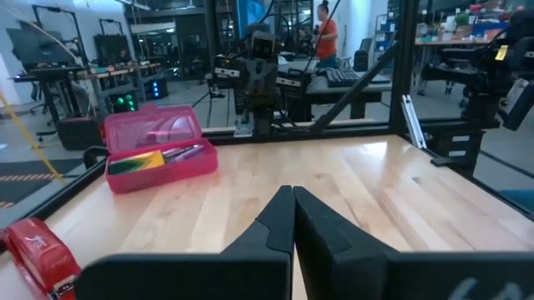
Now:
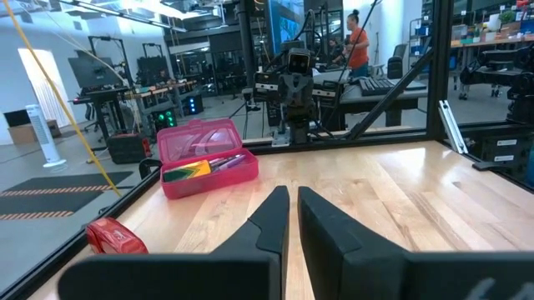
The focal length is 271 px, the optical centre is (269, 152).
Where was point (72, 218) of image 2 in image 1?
[11, 210]
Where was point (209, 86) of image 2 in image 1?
[175, 70]
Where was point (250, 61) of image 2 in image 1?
[214, 44]
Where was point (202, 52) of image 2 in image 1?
[167, 33]
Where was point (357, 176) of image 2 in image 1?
[320, 170]
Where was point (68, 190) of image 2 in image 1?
[9, 178]
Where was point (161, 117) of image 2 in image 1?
[120, 100]
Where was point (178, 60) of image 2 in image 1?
[140, 40]
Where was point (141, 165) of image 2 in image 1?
[86, 154]
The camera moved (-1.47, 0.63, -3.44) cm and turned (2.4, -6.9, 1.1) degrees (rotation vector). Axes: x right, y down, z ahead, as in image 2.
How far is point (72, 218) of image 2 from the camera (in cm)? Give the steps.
Match in image 1: (11, 210)
Lens distortion: small
Corrected for the turn = (11, 210) rotated by (-2.4, 6.9, -1.1) degrees = (66, 220)
Shift in x = 66 - 72 = -6 px, too small to triangulate
Estimated depth ≈ 228.7 cm
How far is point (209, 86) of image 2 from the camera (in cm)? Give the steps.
Match in image 1: (175, 70)
Lens distortion: small
Corrected for the turn = (175, 70) rotated by (-2.4, 6.9, -1.1) degrees = (210, 86)
Shift in x = 210 - 209 = 1 px, too small to triangulate
Estimated depth ≈ 489.4 cm
